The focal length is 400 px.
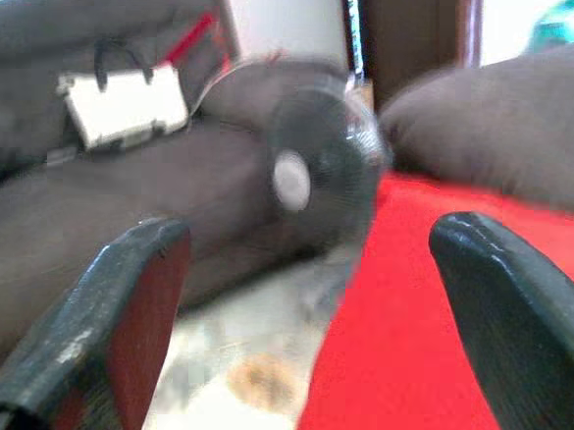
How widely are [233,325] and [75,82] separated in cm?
77.1

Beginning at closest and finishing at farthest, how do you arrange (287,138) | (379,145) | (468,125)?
(468,125)
(379,145)
(287,138)

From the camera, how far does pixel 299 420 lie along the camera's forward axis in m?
0.593

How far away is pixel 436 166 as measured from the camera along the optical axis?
0.521 metres

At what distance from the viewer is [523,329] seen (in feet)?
0.219

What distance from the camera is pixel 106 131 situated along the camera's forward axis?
1059 millimetres

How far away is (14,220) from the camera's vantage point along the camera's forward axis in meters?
0.818

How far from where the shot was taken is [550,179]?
0.447 metres

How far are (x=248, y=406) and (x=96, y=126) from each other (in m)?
0.795

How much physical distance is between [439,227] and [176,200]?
82.3 cm

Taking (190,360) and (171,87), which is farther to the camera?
(171,87)

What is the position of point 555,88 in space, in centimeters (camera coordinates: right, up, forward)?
(34.2, 16.1, 50.8)

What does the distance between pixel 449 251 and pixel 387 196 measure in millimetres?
483

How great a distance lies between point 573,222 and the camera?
0.394 metres

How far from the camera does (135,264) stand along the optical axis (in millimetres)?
71

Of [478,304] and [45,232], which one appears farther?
[45,232]

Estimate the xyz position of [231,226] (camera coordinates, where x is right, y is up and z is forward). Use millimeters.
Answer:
(-134, -26, 954)

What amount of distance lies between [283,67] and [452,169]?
2.107ft

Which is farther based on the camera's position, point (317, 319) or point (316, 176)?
point (317, 319)

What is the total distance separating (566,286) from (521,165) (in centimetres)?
44.8

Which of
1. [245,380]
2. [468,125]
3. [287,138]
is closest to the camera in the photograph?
[468,125]

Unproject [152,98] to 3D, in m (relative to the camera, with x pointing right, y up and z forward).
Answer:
(-0.382, 0.330, 1.126)

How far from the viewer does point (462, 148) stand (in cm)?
48.6
